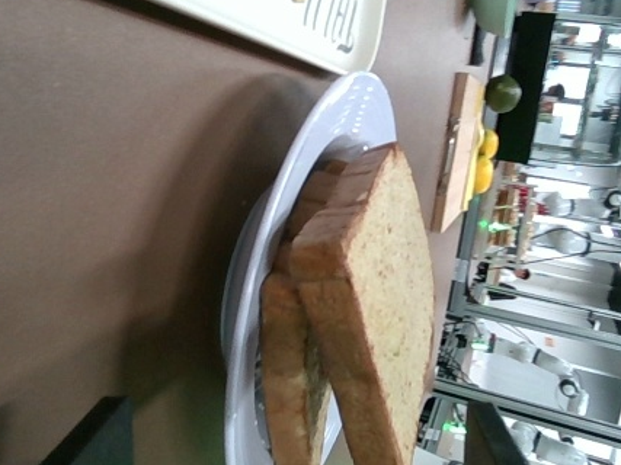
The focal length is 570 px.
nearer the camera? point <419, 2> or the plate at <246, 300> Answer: The plate at <246, 300>.
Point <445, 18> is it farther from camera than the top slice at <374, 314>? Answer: Yes.
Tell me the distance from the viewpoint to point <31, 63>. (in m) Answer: 0.132 m.
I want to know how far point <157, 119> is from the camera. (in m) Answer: 0.180 m.
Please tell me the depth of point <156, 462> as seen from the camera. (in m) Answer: 0.219 m.
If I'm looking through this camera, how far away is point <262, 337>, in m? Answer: 0.215 m.
